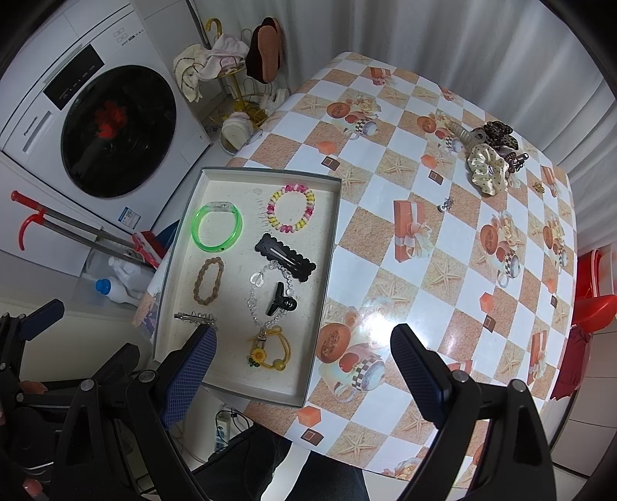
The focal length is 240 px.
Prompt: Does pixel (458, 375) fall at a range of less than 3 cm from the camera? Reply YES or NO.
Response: NO

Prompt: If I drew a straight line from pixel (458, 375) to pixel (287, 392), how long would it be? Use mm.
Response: 246

